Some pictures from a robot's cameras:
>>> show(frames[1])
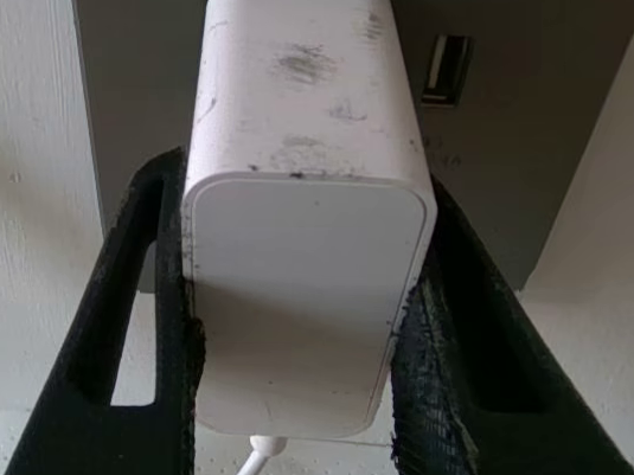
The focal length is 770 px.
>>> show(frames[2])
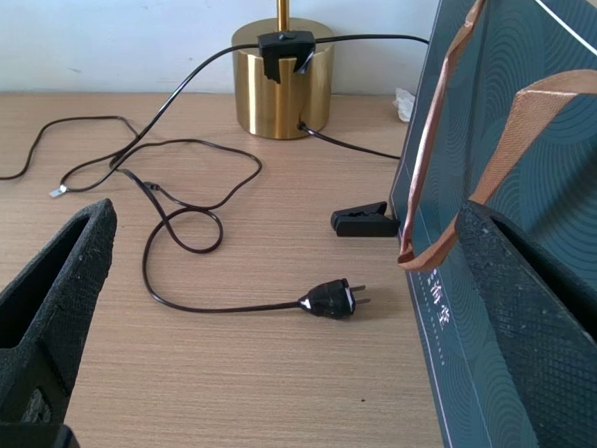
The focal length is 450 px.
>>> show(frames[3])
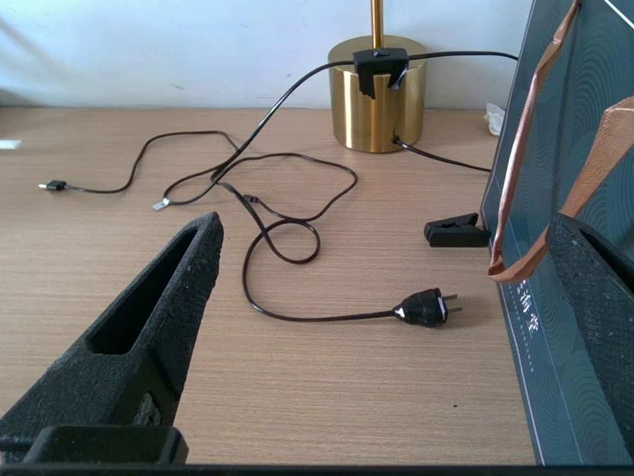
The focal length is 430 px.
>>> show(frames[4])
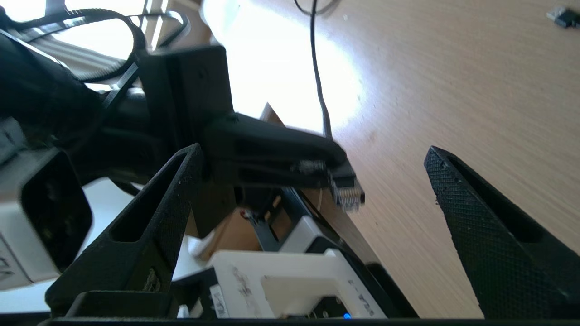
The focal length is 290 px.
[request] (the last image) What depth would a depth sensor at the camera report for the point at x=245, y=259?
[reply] 14.5 inches
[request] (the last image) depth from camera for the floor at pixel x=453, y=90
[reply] 14.1 inches
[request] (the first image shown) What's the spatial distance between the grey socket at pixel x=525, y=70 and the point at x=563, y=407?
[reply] 2.9 inches
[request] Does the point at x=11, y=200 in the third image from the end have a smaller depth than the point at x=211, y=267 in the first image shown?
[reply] No
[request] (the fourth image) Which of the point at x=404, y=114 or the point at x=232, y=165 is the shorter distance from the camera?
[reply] The point at x=232, y=165
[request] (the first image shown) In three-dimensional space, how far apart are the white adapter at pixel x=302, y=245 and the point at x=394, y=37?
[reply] 1.5 inches
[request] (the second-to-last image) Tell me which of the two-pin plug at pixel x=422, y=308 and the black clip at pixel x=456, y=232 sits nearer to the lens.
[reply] The two-pin plug
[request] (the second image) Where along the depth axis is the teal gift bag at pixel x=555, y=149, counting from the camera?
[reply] 8.0 inches
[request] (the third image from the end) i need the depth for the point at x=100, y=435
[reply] 11.7 inches
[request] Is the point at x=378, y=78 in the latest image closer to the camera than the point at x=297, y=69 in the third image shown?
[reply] Yes
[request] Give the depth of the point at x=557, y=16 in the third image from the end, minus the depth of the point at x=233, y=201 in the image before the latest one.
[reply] -11.9 inches
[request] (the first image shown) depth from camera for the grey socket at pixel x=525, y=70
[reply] 5.5 inches
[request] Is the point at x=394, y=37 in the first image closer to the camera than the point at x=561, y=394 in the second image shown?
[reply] No
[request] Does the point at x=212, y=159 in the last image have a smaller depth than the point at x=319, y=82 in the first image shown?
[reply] No
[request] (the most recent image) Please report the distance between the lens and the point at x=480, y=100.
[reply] 13.0 inches
